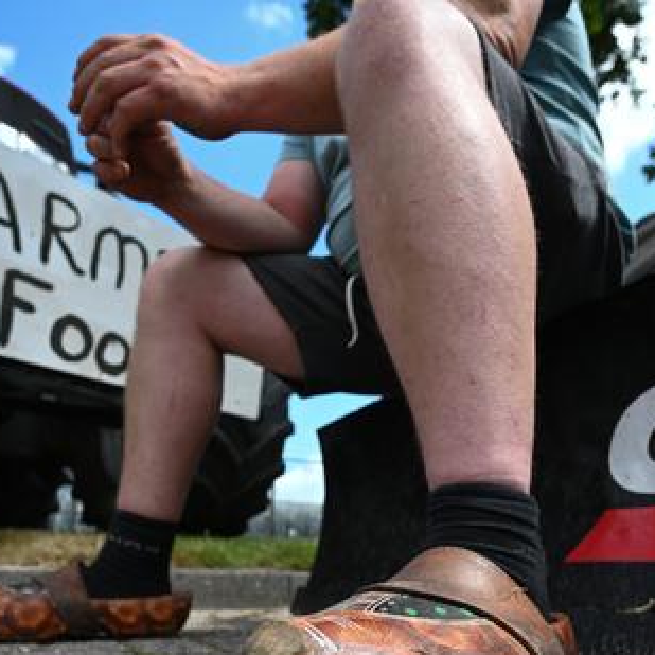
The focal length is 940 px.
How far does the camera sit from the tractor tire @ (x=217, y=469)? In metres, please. 2.282 metres from the camera.
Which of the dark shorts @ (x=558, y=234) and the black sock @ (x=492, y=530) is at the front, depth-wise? Closer: the black sock
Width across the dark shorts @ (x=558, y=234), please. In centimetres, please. 38.1 centimetres, roughly.
